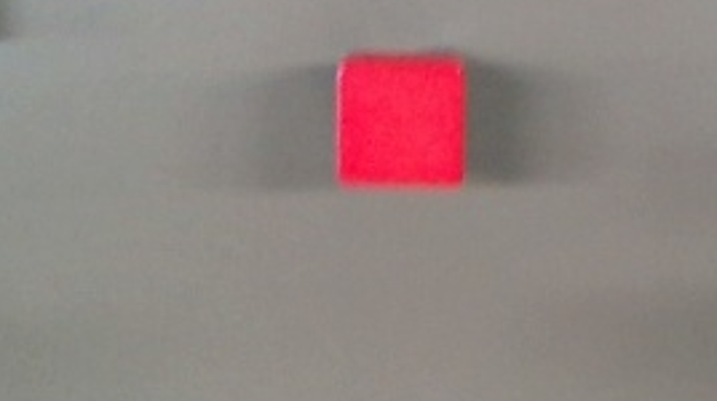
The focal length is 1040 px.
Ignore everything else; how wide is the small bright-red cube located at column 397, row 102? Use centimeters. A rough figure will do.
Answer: 5cm.
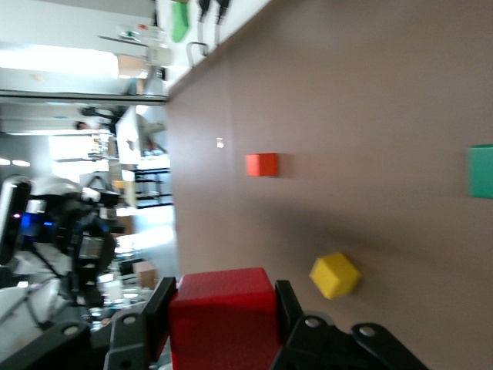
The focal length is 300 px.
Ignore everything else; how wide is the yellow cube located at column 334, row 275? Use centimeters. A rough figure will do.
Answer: 7cm.
